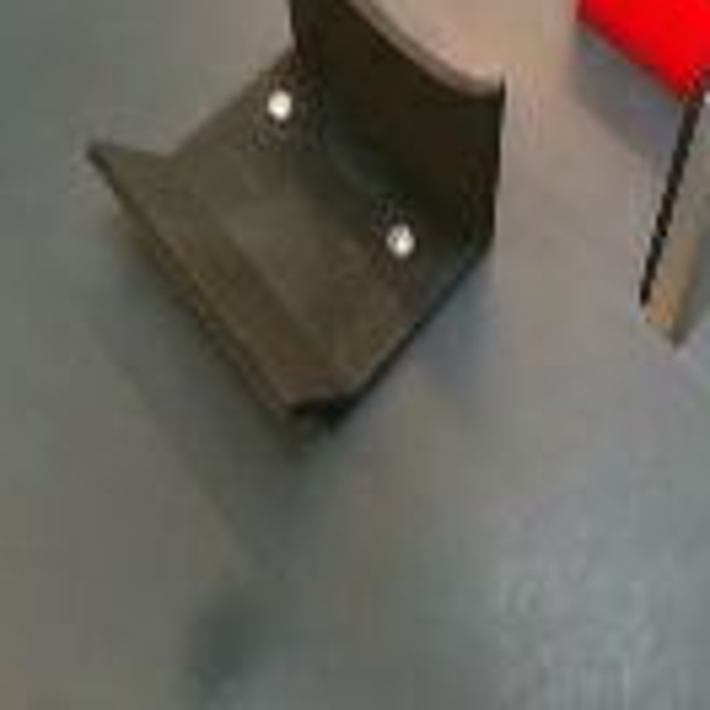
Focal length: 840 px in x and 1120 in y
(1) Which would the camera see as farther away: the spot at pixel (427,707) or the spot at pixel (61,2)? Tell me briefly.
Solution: The spot at pixel (61,2), by depth.
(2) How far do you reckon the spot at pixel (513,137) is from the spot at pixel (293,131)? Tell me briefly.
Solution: Somewhere around 0.096m.
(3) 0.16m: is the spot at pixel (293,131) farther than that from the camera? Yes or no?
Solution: Yes.
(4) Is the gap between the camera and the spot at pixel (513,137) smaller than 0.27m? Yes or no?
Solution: No.
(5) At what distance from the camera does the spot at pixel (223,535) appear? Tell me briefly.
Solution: Approximately 0.307m.
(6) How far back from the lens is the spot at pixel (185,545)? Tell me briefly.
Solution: Depth: 0.306m.
